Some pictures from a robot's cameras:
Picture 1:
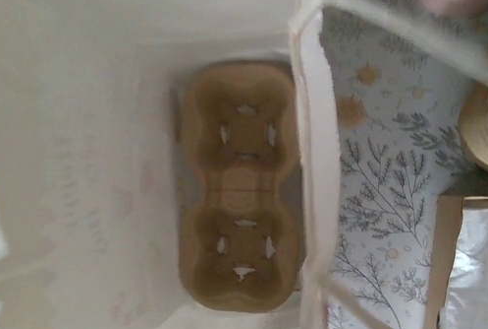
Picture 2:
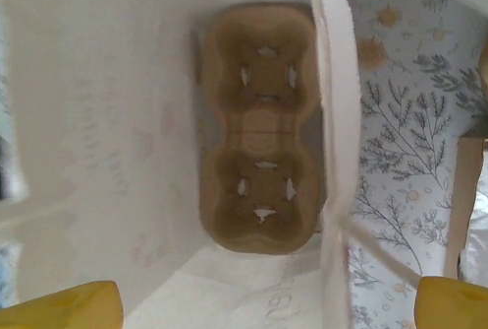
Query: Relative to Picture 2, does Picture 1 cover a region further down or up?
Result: up
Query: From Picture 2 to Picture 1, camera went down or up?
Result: up
